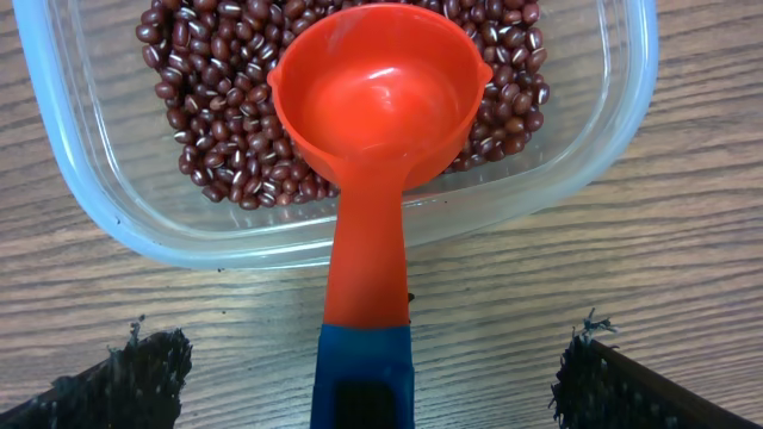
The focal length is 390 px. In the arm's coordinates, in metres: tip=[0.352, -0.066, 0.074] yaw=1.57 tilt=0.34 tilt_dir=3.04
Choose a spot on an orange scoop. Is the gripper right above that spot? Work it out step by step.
Orange scoop: pixel (377, 79)
Spot straight below the gripper: (377, 354)
Gap right in the picture ≈ 0.001 m
Gap up in the picture ≈ 0.076 m
Picture right, in the arm's axes = (cos(yaw), sin(yaw)) = (cos(1.57), sin(1.57)) = (0.001, 1.000)
Picture up, in the arm's axes = (-sin(yaw), cos(yaw)) = (-1.000, 0.001)
Move = gap right * picture right + gap up * picture up = 0.001 * (0.001, 1.000) + 0.076 * (-1.000, 0.001) = (-0.076, 0.001) m
Goal = tip + move = (0.352, -0.066) + (-0.076, 0.001) = (0.276, -0.065) m
Distance to move = sqrt((-0.076)^2 + 0.001^2) = 0.076 m
Lined up (within 0.02 m)? 0.076 >= 0.02, so no
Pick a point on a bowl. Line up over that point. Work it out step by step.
Bowl: pixel (576, 143)
Spot straight below the gripper: (377, 354)
Gap right in the picture ≈ 0.055 m
Gap up in the picture ≈ 0.053 m
Picture right, in the arm's axes = (cos(yaw), sin(yaw)) = (cos(1.57), sin(1.57)) = (0.001, 1.000)
Picture up, in the arm's axes = (-sin(yaw), cos(yaw)) = (-1.000, 0.001)
Move = gap right * picture right + gap up * picture up = 0.055 * (0.001, 1.000) + 0.053 * (-1.000, 0.001) = (-0.053, 0.055) m
Goal = tip + move = (0.352, -0.066) + (-0.053, 0.055) = (0.299, -0.011) m
Distance to move = sqrt((-0.053)^2 + 0.055^2) = 0.076 m
Lined up before moving (within 0.02 m)? 0.076 >= 0.02, so no
